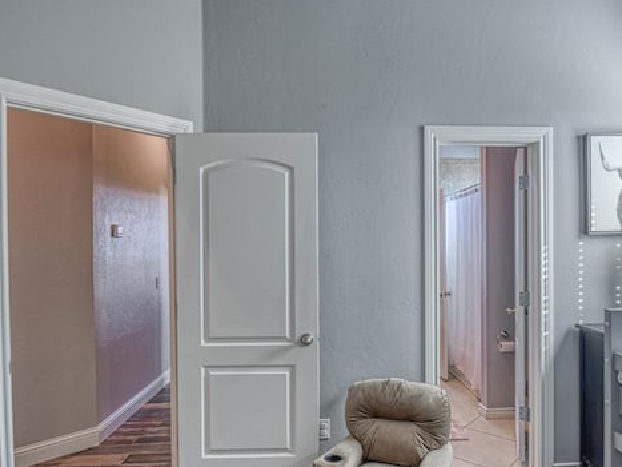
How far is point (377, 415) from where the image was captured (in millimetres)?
2683

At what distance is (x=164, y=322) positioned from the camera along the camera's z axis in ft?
17.6

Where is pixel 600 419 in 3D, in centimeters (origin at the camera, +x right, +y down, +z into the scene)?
(170, 109, 286)

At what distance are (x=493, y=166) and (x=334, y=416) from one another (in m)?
2.40

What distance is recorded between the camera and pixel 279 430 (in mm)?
2824

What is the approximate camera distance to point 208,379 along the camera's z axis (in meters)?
2.84

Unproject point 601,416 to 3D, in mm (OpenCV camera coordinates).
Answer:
(1695, 1069, 2846)

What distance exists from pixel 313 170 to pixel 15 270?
2190 mm

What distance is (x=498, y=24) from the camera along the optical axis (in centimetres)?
311

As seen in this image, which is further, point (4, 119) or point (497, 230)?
point (497, 230)

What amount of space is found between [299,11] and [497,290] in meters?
2.69

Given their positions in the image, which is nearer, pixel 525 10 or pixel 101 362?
pixel 525 10

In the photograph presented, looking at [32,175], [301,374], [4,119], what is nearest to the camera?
[4,119]

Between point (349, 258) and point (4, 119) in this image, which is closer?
point (4, 119)

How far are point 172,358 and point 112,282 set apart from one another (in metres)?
1.49

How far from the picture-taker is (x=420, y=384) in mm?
2669

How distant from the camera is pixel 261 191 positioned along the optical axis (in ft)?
9.31

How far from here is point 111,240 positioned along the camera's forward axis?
13.6 feet

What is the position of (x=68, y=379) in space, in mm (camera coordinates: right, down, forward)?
(-1747, 1055, 3720)

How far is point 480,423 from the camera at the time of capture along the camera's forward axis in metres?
4.00

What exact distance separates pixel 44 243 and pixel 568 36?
3.77m

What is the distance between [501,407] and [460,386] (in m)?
0.99

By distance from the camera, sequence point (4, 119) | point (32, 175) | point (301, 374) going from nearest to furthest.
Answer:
point (4, 119) → point (301, 374) → point (32, 175)
